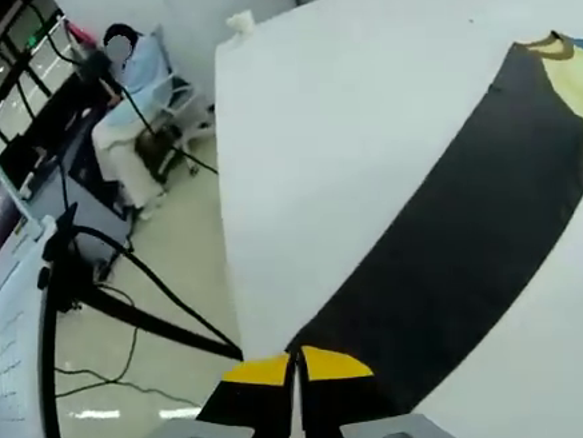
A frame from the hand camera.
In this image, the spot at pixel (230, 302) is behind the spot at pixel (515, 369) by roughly 108.7cm.
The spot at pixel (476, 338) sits 13.1cm from the camera.
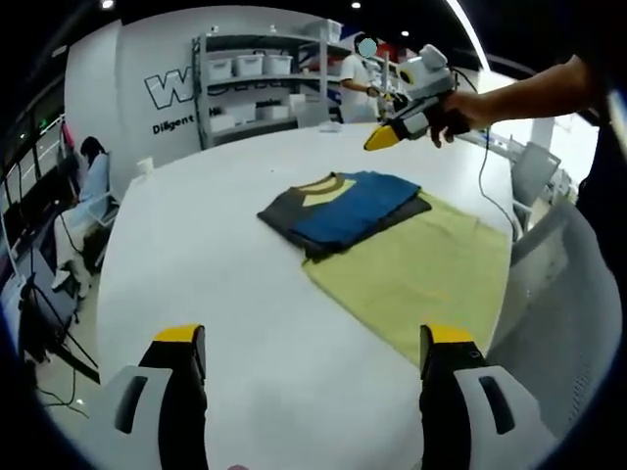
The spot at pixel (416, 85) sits 21.6cm from the camera.
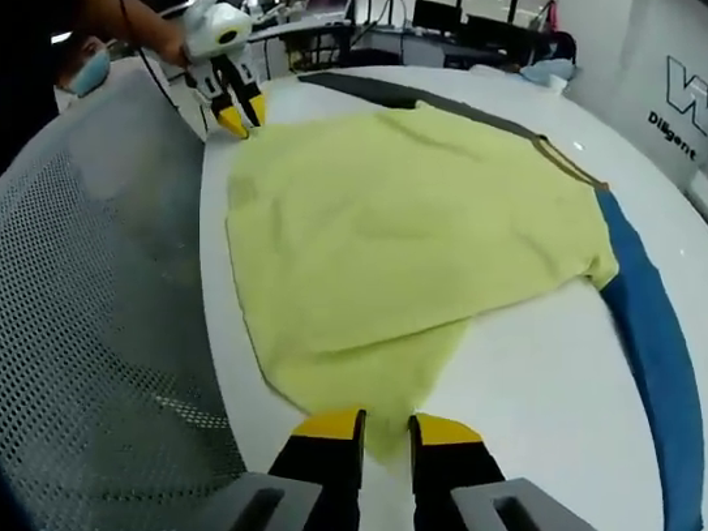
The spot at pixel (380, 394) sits 11.9cm from the camera.
